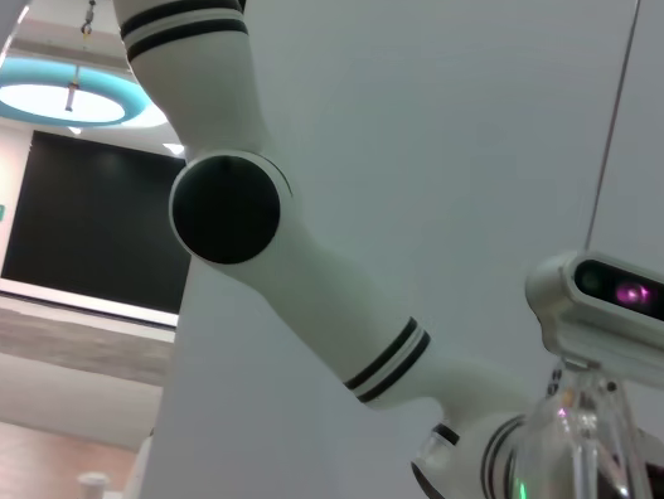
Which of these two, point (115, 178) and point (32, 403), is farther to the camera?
point (115, 178)

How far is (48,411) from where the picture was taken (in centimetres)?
354.9

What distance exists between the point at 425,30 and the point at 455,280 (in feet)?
0.820

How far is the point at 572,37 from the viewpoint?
0.739 metres

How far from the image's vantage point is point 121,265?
4.725 metres

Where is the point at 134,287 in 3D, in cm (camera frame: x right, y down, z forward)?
(-119.9, 23.4, 470.1)

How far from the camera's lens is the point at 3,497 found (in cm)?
267.3

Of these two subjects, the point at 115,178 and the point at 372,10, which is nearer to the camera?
the point at 372,10

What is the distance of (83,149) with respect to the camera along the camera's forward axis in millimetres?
4804

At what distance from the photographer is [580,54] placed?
28.98 inches

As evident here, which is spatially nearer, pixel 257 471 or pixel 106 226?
pixel 257 471

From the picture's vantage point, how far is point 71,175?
4.826 m

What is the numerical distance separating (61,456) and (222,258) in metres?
3.006

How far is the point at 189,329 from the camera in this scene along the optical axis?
2.537 ft

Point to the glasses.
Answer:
(576,459)

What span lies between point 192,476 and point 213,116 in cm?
46.1

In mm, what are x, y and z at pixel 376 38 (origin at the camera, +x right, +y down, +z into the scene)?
(44, -211, 766)

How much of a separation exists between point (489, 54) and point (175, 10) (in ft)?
1.376
